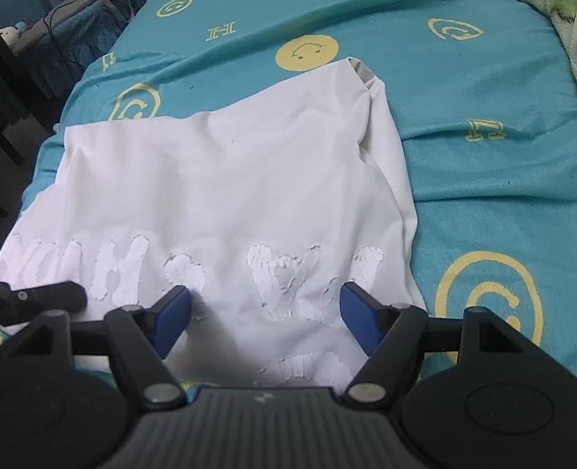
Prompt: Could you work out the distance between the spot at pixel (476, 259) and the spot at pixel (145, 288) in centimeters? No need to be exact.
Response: about 19 cm

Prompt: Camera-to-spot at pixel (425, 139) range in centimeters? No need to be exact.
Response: about 24 cm

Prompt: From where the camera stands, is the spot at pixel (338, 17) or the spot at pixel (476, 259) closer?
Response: the spot at pixel (476, 259)

